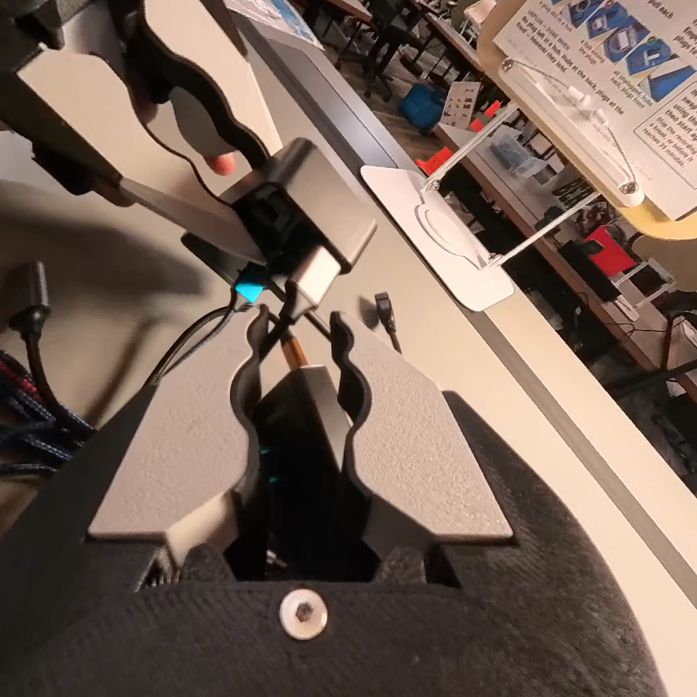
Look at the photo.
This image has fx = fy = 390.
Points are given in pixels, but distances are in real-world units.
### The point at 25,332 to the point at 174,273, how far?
9.5 cm

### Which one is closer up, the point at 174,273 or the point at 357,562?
the point at 357,562

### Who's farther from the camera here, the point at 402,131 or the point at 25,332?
the point at 402,131

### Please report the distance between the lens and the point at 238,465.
7.3 cm

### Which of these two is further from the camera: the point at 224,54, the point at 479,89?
the point at 479,89

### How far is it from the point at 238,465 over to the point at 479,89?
455.1 cm

